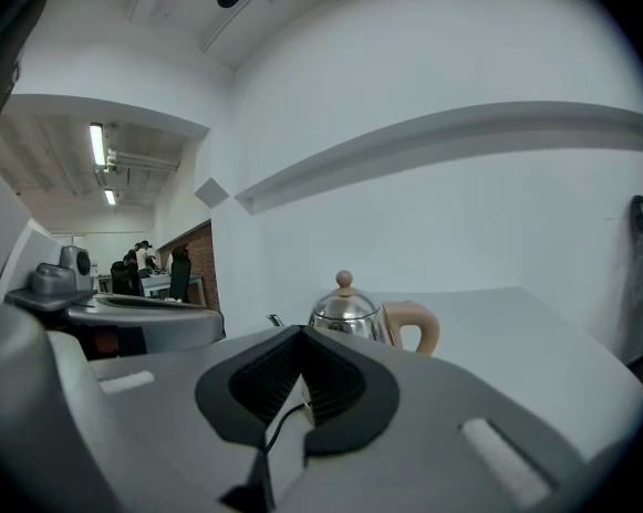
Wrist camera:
Does this frame include the kettle?
Yep

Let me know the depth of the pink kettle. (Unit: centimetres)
No pink kettle in this image

What's the distance from my viewpoint to the surface at 178,236, in centimetres?
220.9

